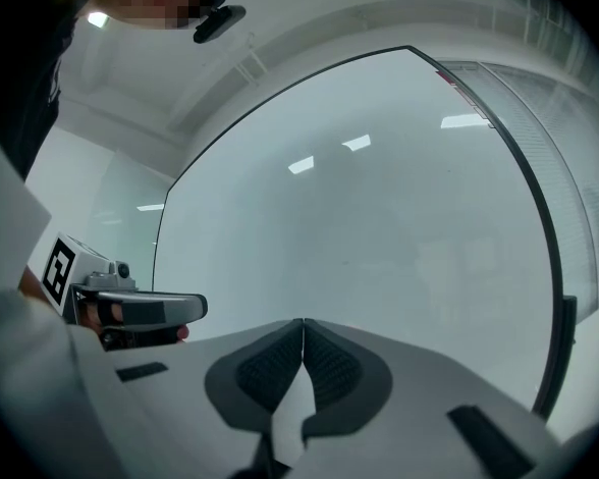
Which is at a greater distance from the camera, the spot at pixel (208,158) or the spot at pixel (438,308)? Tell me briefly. The spot at pixel (208,158) is the more distant one.
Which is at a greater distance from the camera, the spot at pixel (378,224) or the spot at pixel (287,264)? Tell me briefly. The spot at pixel (287,264) is the more distant one.
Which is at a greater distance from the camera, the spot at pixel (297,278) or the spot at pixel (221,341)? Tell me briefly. The spot at pixel (297,278) is the more distant one.
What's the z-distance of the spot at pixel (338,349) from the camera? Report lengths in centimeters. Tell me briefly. Approximately 6.7 cm.
